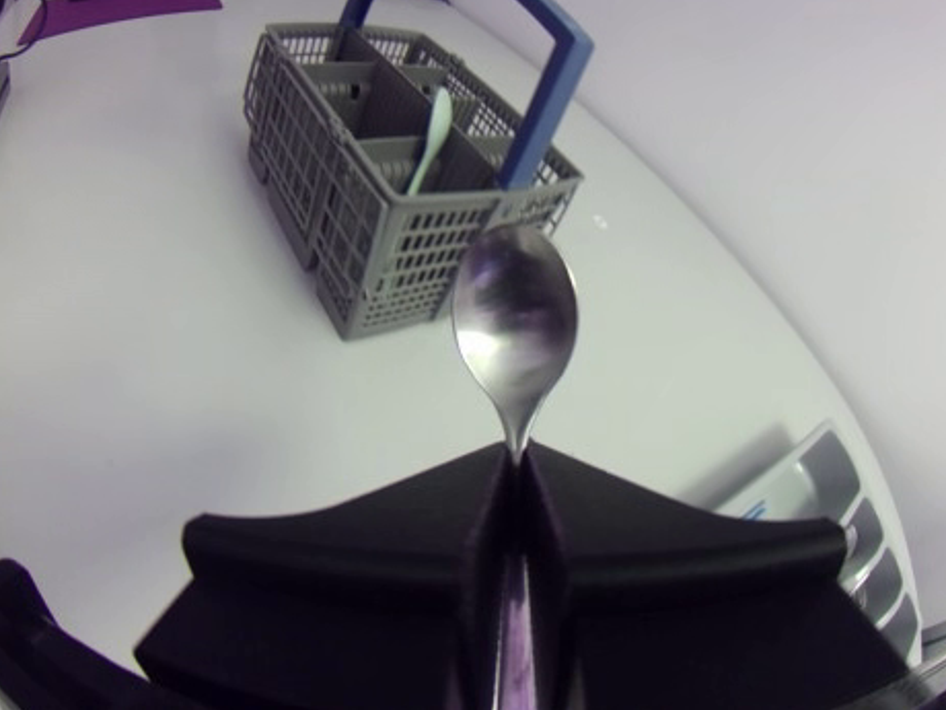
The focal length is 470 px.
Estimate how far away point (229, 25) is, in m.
0.452
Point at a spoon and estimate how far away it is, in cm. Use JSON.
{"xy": [515, 297], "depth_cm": 10.0}
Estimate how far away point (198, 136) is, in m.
0.316
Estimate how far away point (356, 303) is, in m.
0.246
